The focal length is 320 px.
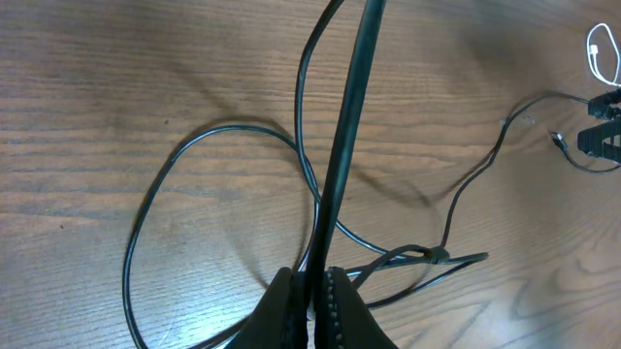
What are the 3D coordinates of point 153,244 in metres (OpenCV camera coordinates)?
(-0.124, 0.055, 0.244)

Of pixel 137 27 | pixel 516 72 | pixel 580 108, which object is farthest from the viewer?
pixel 580 108

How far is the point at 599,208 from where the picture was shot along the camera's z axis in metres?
0.534

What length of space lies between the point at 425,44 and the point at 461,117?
0.340 feet

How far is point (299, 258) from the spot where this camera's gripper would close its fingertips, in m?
0.205

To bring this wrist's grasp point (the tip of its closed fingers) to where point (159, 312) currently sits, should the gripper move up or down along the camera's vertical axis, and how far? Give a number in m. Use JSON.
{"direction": "down", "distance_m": 0.073}

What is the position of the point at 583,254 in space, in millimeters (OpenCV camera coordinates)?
(437, 129, 503)

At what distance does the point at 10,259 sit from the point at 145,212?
0.275 feet

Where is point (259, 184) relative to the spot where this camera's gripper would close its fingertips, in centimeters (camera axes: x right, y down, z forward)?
(-4.7, -2.5, 18.8)

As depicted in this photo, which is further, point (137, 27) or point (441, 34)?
point (441, 34)

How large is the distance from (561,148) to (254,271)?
513 mm

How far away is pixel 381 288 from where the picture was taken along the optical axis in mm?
333

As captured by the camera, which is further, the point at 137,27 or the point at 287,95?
the point at 287,95

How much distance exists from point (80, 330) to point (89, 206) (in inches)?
3.42

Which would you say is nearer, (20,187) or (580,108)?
(20,187)

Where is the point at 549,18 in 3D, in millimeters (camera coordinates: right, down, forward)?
(387, -255, 509)

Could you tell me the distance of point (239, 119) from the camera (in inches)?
11.02

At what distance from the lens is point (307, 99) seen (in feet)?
1.017

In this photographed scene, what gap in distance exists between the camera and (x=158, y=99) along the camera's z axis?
253 millimetres

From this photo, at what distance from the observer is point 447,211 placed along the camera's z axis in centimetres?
38.2

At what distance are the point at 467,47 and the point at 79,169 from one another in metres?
0.454

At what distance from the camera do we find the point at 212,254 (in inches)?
10.32

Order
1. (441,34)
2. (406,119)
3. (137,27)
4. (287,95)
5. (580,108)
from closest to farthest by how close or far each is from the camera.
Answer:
1. (137,27)
2. (287,95)
3. (406,119)
4. (441,34)
5. (580,108)

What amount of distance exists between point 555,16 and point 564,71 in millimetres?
91

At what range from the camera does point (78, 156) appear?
0.227 meters

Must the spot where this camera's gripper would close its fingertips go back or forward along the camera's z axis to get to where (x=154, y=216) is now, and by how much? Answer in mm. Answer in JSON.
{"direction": "forward", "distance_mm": 150}

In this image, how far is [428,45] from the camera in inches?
15.24
